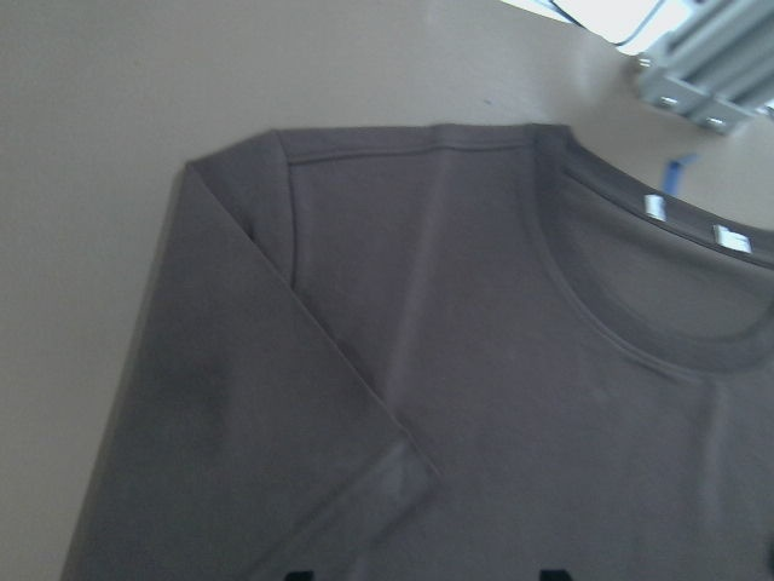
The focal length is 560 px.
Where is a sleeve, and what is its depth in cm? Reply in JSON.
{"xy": [254, 462], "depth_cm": 22.5}
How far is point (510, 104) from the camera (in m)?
0.301
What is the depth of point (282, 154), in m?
0.259
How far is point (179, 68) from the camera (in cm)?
25.4
